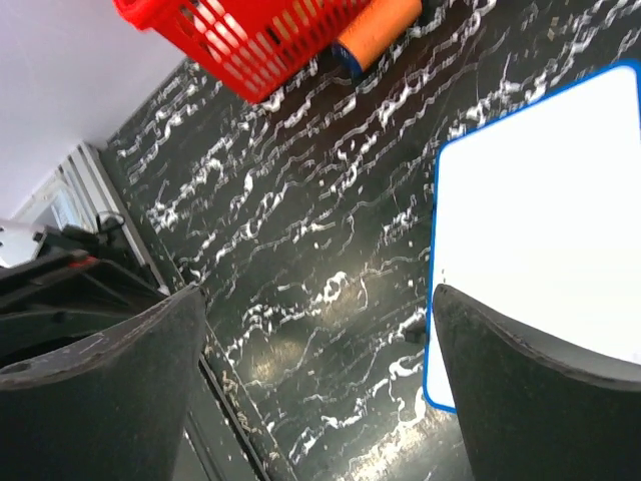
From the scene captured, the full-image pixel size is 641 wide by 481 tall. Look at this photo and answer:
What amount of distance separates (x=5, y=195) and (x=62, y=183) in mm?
116

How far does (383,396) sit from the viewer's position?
0.452 meters

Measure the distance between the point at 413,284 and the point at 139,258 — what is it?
43.8cm

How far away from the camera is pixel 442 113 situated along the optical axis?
1.674 feet

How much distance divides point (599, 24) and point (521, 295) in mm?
364

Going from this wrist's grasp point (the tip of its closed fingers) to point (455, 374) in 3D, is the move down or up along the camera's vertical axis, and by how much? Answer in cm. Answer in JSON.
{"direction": "down", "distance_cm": 2.2}

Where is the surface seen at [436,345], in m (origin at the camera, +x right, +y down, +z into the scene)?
(0.117, 0.105, 0.409)

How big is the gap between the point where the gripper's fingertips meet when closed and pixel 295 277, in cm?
38.5

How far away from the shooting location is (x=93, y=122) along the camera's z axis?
2.478 ft

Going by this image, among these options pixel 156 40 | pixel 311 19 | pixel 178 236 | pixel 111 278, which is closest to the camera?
pixel 111 278

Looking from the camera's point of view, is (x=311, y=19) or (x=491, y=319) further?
(x=311, y=19)

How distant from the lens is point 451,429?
41.7 centimetres

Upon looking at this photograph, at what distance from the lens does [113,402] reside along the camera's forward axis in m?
0.084

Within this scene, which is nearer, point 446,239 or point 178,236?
point 446,239

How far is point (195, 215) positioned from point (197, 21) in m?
0.277

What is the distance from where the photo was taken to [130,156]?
2.368ft

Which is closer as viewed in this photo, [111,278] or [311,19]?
[111,278]

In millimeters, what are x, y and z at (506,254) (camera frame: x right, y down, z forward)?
(170, 9, 365)

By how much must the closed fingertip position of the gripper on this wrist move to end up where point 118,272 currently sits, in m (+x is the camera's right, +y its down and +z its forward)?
(-0.148, 0.001, 0.135)

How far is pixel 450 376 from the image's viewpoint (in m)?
0.130

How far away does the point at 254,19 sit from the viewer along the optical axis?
498 millimetres

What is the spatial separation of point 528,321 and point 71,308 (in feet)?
1.122

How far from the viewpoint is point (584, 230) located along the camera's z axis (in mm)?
308

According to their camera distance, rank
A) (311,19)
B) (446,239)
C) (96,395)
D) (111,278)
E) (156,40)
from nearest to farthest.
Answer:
(96,395) < (111,278) < (446,239) < (311,19) < (156,40)

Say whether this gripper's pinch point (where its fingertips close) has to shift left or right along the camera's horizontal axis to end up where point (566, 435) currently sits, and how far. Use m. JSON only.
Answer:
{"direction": "right", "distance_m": 0.044}

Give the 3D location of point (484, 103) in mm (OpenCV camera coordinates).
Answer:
(202, -178, 492)

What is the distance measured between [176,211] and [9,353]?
1.487 feet
